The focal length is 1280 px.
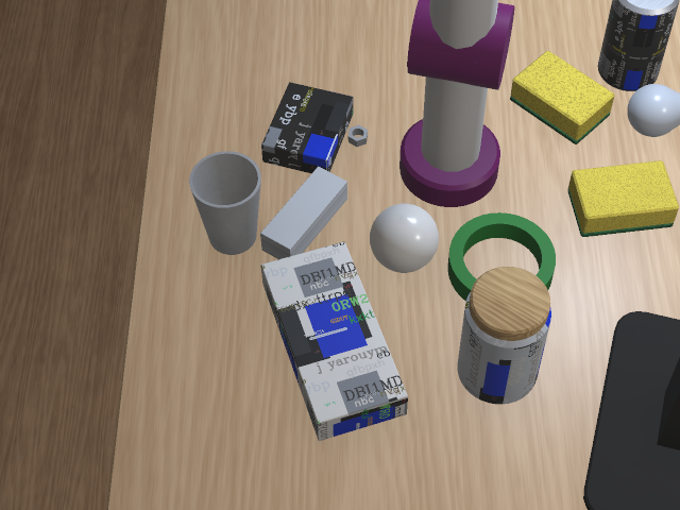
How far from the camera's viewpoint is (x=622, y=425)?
3.757 feet

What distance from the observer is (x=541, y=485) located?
1124mm

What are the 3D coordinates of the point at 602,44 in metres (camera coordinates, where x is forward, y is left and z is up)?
(1.370, -0.282, 0.226)

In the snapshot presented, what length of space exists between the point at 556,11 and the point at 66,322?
105.8 cm

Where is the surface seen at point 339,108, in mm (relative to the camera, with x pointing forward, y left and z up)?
(1335, 1, 152)

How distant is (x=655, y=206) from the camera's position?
1.254 metres

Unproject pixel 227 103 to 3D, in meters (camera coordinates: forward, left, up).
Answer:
(1.379, 0.120, 0.163)

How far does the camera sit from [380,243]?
1212 millimetres

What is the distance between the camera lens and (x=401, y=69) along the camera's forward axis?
1.405m

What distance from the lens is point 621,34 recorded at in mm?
1322

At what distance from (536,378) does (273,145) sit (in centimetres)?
36.3

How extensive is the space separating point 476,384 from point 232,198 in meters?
0.310

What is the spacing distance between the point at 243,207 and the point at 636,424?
40.9 centimetres

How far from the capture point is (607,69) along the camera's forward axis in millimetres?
1373

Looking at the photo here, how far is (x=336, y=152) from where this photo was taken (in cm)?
133.1

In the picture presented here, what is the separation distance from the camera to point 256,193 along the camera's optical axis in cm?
120.0
